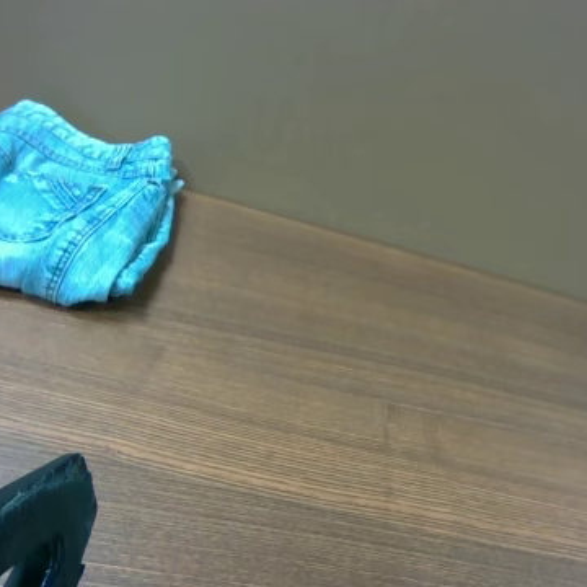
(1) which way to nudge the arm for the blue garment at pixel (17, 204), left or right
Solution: Left.
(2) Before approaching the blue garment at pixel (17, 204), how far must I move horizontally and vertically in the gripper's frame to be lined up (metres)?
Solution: Left: 0.273 m and down: 0.049 m.
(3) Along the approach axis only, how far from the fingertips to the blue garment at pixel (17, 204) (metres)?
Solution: 0.342 m.
